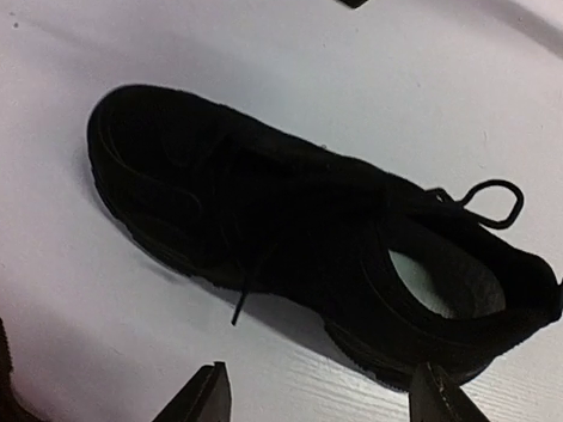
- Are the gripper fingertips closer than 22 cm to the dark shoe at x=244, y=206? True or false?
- true
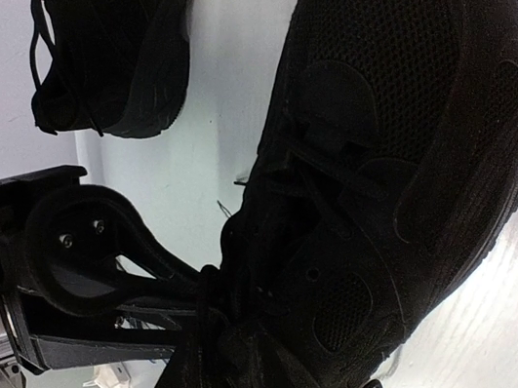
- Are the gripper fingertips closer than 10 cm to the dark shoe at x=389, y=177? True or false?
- true
